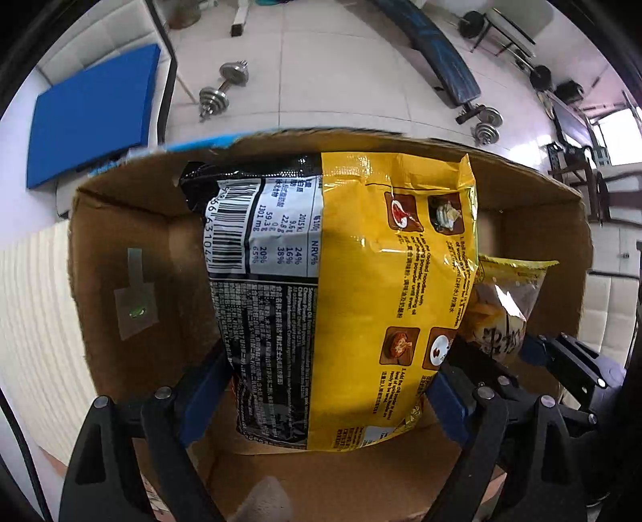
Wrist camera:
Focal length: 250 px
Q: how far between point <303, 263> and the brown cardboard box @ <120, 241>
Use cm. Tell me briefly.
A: About 12.1 centimeters apart.
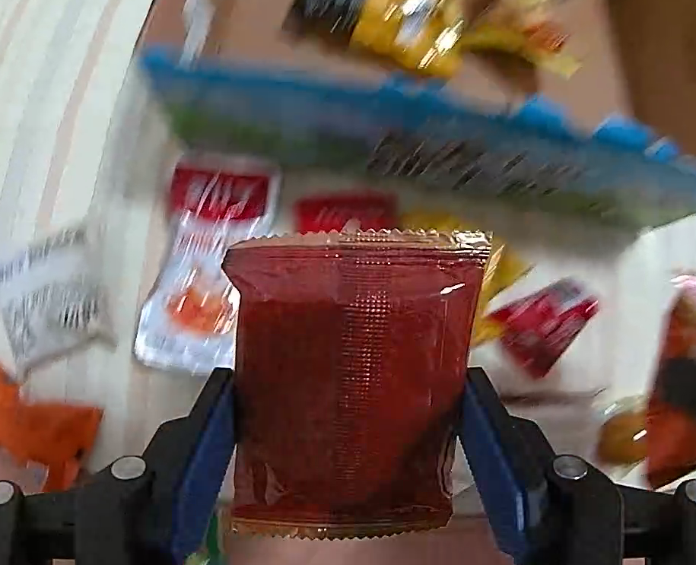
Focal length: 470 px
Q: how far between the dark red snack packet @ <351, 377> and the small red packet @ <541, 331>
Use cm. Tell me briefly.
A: About 20.6 centimeters apart.
